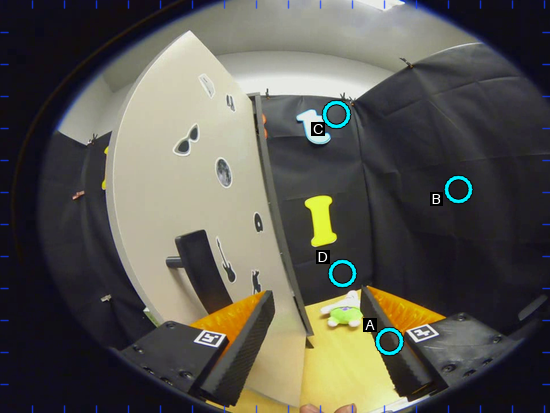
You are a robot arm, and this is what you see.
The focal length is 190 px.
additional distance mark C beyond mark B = 24.6 inches
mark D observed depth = 42.7 inches
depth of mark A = 2.3 inches
